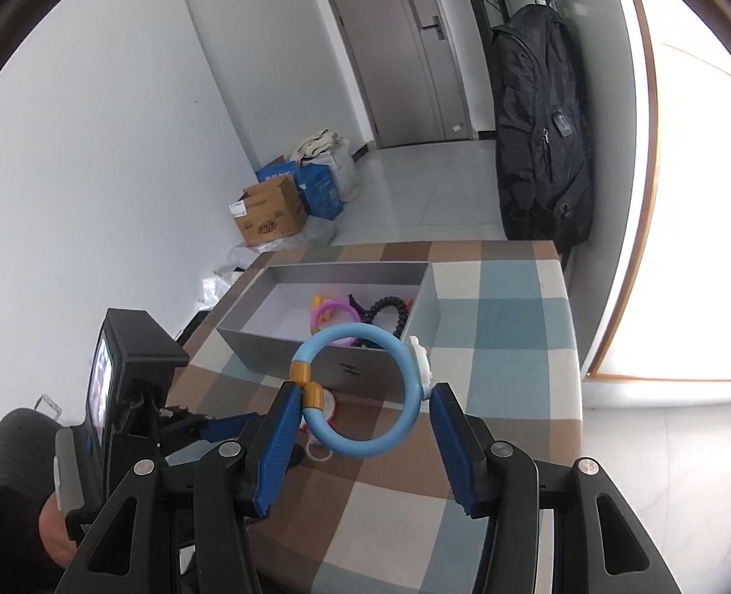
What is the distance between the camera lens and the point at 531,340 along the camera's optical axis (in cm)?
22.7

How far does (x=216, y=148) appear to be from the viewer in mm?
1128

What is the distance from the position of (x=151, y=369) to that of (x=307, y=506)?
0.471ft

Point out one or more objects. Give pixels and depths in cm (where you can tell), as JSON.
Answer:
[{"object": "dark backpack", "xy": [540, 129], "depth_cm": 33.5}, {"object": "blue bangle", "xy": [362, 392]}, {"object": "cardboard carton", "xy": [270, 213], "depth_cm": 118.2}, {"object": "blue box", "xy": [322, 189], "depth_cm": 142.7}, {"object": "grey door", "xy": [409, 55], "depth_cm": 180.4}]

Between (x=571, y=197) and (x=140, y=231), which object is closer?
(x=571, y=197)

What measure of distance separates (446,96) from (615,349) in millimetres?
2305

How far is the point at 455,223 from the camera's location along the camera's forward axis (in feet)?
4.021

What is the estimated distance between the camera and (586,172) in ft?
1.162

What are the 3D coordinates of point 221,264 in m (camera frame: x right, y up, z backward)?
(-0.627, 0.148, -1.228)

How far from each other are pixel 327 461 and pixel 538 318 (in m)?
0.213

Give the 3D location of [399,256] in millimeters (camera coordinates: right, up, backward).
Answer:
(43, 51, -380)

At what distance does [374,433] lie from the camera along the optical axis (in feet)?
0.688

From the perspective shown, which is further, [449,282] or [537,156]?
[537,156]

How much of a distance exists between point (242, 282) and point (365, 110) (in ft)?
7.885

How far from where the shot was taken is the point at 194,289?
1.106 meters

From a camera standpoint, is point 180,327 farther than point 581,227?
Yes

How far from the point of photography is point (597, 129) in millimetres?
292

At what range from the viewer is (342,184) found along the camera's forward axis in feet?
5.205
